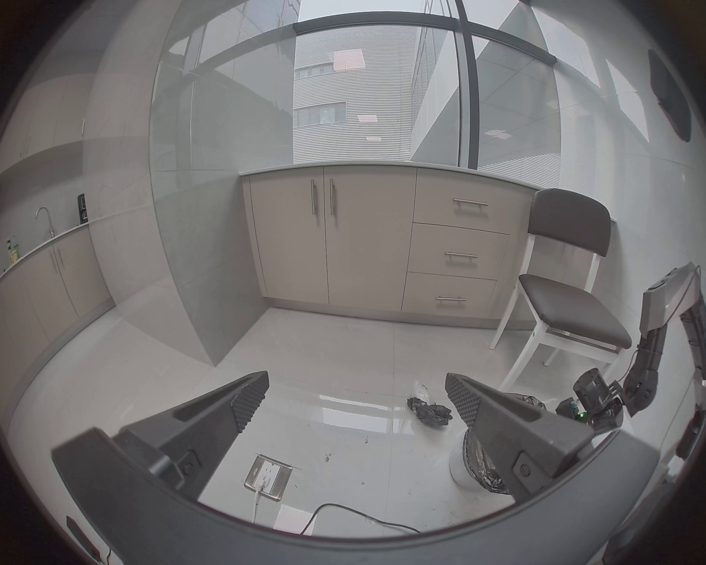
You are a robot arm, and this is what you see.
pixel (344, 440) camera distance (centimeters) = 49.3
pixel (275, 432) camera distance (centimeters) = 49.9
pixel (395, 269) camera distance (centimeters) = 85.3
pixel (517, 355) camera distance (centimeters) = 75.8
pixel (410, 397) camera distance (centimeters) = 63.5
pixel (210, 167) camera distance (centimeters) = 57.4
